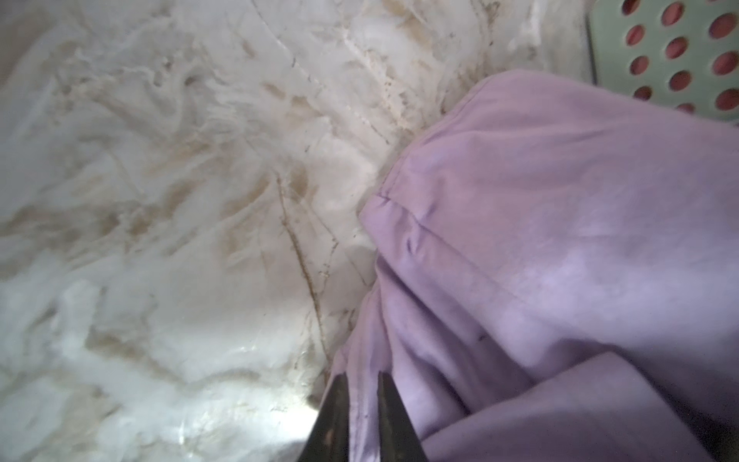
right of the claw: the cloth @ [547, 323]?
Yes.

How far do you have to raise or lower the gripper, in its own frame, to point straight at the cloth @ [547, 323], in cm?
up 2.5

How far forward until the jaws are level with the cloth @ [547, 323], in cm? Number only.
0.6

